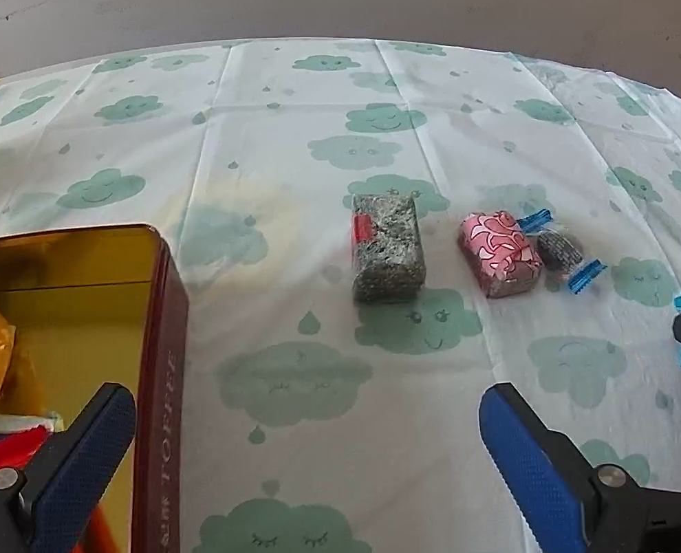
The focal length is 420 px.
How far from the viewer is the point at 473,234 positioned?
0.237 m

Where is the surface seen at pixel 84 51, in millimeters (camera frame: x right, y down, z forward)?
(-737, -660, 943)

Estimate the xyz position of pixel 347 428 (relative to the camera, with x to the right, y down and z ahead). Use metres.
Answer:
(0.004, 0.069, 0.185)

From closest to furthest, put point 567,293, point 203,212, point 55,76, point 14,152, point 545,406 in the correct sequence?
point 545,406 → point 567,293 → point 203,212 → point 14,152 → point 55,76

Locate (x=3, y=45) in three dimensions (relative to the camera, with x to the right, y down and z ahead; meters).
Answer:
(-1.035, -0.722, 0.859)

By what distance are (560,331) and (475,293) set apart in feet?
0.186

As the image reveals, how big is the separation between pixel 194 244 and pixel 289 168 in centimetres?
9.0

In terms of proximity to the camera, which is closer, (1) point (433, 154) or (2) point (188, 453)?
(2) point (188, 453)

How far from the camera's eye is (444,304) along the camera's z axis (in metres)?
0.229

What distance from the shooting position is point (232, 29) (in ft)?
3.176

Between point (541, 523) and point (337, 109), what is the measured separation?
0.337 m

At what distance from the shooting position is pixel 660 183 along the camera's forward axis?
32.4 cm

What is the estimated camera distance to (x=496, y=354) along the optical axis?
0.211m

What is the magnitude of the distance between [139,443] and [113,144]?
0.275 metres

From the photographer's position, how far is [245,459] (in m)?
0.173

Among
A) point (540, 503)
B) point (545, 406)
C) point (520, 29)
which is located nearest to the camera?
point (540, 503)

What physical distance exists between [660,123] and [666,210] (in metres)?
0.209

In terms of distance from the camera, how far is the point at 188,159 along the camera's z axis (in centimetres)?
29.5

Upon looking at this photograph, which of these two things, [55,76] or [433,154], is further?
[55,76]

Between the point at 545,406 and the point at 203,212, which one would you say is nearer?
the point at 545,406

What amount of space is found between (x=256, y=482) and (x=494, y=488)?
108mm

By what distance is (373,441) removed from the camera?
182 millimetres

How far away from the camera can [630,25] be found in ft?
3.044
